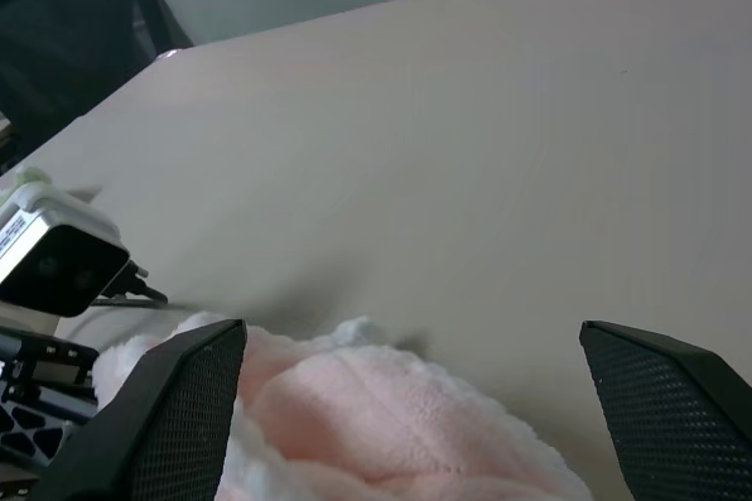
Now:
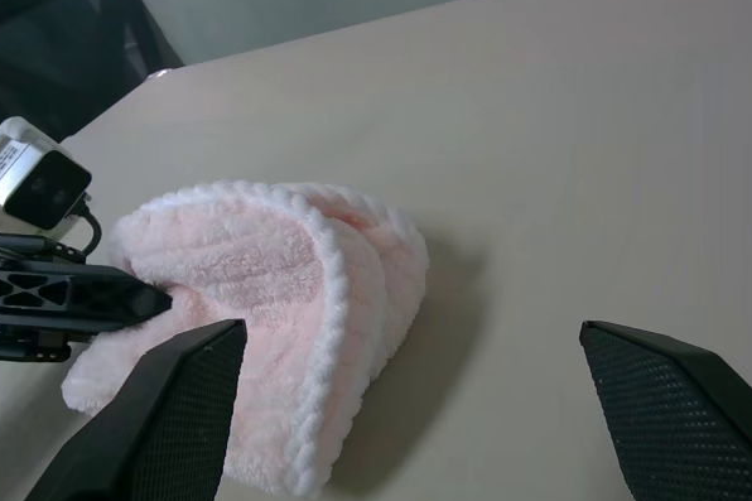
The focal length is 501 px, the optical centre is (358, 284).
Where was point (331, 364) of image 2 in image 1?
moved
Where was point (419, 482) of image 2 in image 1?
hidden
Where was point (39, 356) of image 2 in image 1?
moved
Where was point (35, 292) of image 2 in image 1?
moved
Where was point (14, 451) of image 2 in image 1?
hidden
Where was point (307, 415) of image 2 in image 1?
moved
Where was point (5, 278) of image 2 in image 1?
moved
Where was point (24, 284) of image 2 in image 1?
moved
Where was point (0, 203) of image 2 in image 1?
moved
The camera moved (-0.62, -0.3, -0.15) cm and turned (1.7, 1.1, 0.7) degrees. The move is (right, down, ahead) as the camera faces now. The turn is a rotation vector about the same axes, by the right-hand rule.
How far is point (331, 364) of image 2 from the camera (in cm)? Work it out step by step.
Same point in image 1: it moved, so can't triangulate
Depth: about 16.8 cm
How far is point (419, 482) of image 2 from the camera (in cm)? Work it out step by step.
Same point in image 1: hidden, so can't triangulate
Depth: about 16.7 cm
